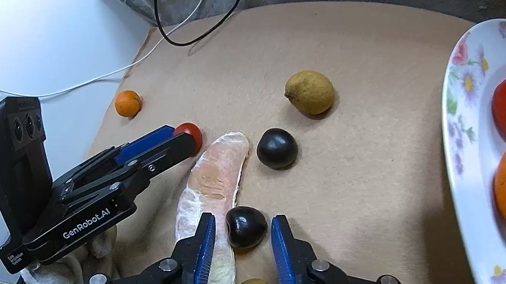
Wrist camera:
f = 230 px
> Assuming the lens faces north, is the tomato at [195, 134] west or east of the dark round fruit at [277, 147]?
West
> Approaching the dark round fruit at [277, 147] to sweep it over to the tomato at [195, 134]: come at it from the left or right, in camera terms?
Right
